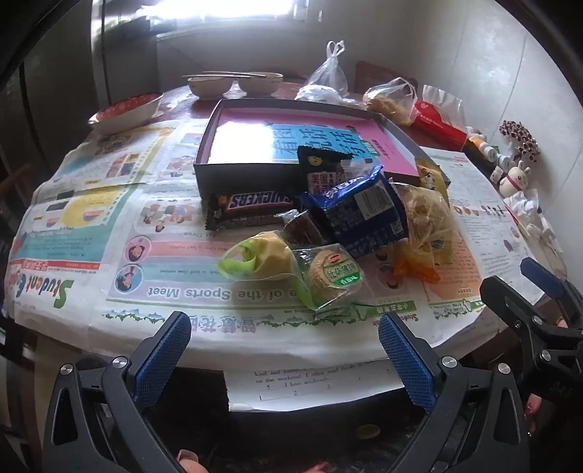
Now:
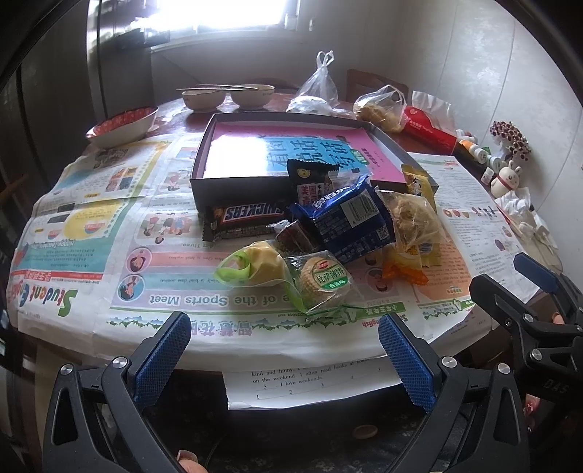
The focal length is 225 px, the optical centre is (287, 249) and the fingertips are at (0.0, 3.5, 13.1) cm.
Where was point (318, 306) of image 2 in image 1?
[328, 304]
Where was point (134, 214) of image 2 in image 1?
[134, 201]
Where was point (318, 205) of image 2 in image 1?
[329, 195]
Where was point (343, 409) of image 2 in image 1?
[349, 412]
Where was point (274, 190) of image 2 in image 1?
[283, 178]
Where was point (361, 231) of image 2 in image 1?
[374, 224]
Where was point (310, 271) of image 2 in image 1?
[320, 265]
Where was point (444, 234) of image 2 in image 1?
[456, 231]
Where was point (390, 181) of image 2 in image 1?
[402, 174]
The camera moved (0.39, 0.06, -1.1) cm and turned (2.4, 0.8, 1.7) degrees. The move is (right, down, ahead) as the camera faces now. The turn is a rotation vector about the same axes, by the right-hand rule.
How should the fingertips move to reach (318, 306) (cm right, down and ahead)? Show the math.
Same point in image 1: (328, 304)
Lens distortion: small
With the camera's turn undone = (328, 304) rotated by (-2.4, -0.8, -1.7) degrees = (327, 313)
Parallax in x = 327 − 318 = 9 px, too small to triangulate
Depth by eye ≈ 14.4 cm
Right of the camera ≈ 2.1 cm
Down from the camera ≈ 3.8 cm
From the fingertips = (right, down, depth) − fingertips = (2.1, 3.8, 14.4) − (0.0, 3.5, 13.1) = (2.1, 0.3, 1.3) cm
Is that point where the fingertips would close? maybe
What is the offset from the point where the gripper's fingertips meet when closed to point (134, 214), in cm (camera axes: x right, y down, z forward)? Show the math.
Same point in image 1: (134, 201)
Lens distortion: too large to triangulate
Depth by eye ≈ 20.5 cm
Right of the camera ≈ -16.9 cm
Down from the camera ≈ -3.8 cm
From the fingertips = (right, down, depth) − fingertips = (-16.9, -3.8, 20.5) − (0.0, 3.5, 13.1) = (-16.9, -7.3, 7.4) cm
Is that point where the fingertips would close? no
